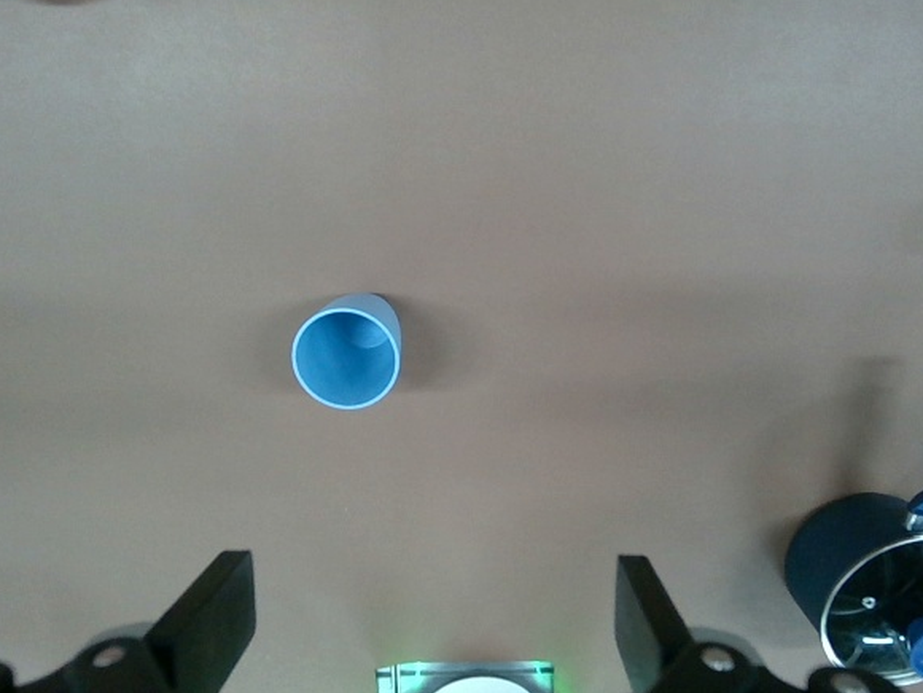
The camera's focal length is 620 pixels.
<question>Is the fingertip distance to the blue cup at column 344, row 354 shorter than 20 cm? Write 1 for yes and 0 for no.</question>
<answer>0</answer>
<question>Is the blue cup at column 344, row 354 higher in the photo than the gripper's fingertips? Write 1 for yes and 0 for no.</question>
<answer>1</answer>
